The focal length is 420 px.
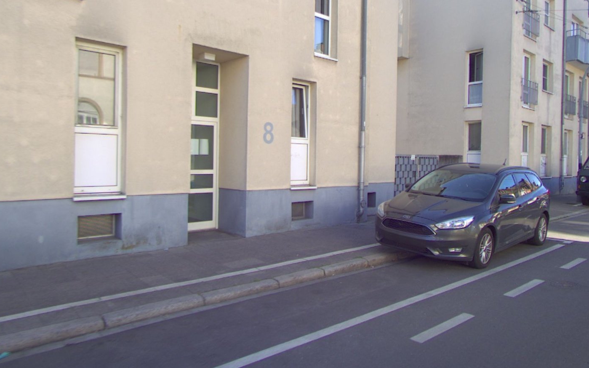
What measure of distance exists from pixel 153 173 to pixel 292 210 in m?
3.00

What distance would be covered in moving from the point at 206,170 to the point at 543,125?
1543 cm

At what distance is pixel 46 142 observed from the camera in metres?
5.53

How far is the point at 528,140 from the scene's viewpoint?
17.4 meters

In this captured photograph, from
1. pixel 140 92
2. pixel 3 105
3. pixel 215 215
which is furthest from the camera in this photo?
pixel 215 215

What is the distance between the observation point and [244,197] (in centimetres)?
780

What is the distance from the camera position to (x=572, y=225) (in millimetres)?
10238

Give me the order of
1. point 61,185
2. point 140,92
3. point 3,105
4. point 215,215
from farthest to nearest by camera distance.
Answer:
point 215,215
point 140,92
point 61,185
point 3,105

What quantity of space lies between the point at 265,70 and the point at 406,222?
3742 millimetres

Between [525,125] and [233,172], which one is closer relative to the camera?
[233,172]

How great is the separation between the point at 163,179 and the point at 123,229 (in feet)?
3.10

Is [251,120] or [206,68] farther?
[206,68]

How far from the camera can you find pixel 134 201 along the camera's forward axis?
20.9 ft

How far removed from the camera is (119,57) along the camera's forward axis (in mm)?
6287

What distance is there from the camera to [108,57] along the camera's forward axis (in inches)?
244

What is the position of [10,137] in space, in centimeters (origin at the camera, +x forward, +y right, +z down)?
(527, -365, -58)

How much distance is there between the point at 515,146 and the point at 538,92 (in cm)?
299

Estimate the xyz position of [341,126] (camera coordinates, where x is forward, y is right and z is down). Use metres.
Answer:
(9.39, 1.06, -1.25)

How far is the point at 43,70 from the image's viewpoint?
543 cm

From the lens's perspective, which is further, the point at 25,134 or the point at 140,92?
the point at 140,92

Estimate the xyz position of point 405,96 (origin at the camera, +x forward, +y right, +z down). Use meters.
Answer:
(18.84, 5.00, -3.82)

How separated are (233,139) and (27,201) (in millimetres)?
3649

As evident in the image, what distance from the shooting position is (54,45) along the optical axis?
5.47m
